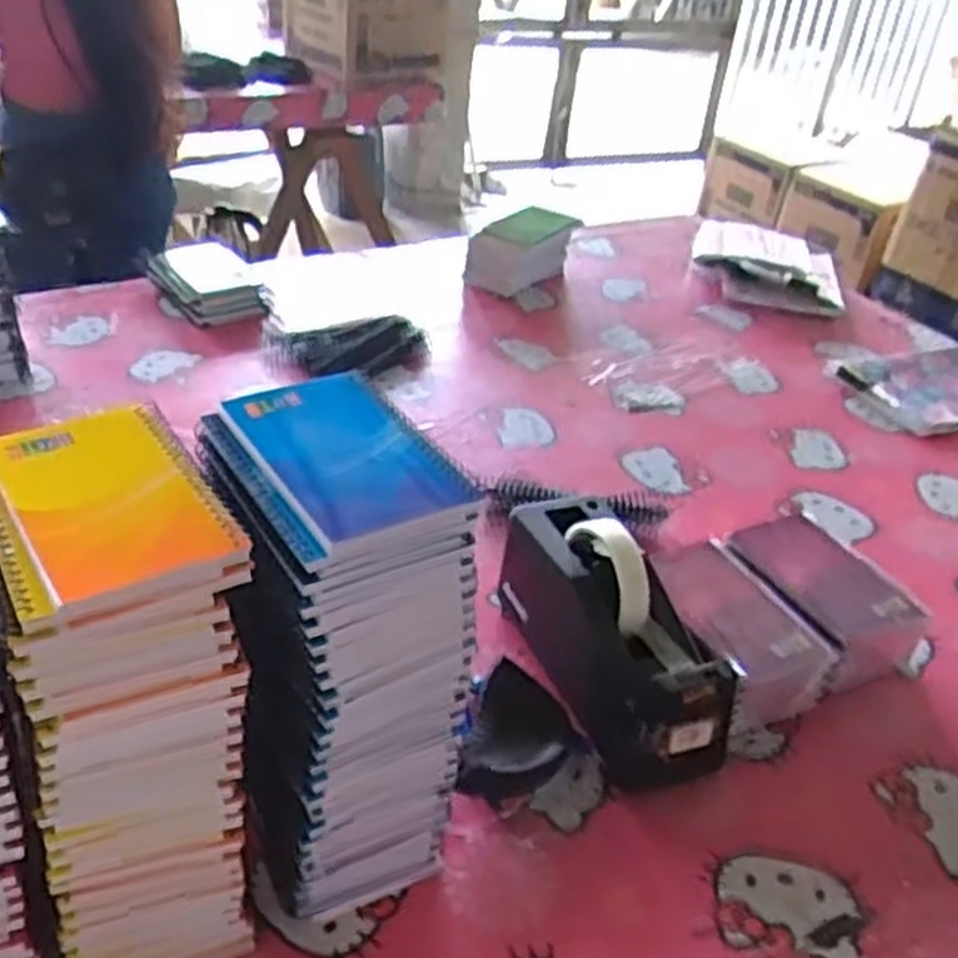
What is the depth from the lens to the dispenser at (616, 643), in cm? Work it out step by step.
Edges: (530, 503), (702, 776)
Physical size across the line of sight: about 22.8 cm
Size in pixels = sqrt((702 - 530)^2 + (776 - 503)^2) = 323 px
Focal length: about 970 px
Depth = focal length * physical size / size in pixels = 970 * 22.8 / 323 = 68.5 cm
